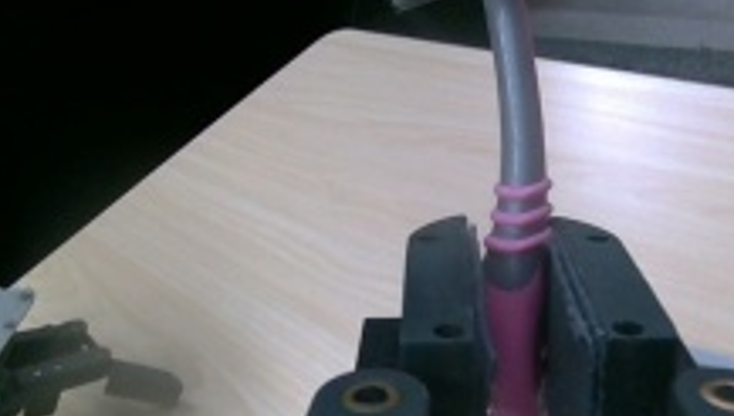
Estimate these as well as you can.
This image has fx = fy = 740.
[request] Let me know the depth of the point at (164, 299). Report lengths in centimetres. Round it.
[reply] 52
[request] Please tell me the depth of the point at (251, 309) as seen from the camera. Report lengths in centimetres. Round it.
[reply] 48
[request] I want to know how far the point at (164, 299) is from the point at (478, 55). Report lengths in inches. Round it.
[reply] 12
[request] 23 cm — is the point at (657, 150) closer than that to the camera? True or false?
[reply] False
